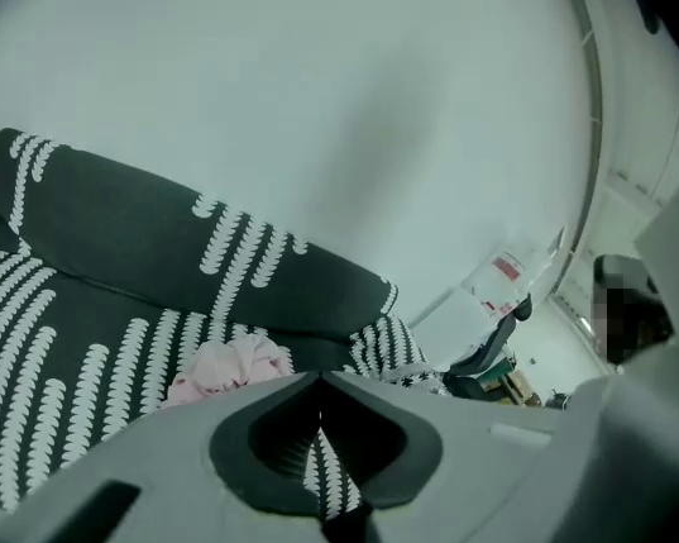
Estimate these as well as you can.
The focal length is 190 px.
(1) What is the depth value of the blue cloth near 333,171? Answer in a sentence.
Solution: I don't see any blue cloth in this image.
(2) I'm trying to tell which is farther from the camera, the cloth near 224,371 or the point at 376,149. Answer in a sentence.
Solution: That's the point at 376,149.
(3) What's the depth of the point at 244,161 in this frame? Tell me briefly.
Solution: Roughly 367 millimeters.
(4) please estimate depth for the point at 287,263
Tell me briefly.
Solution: Approximately 504 millimeters.
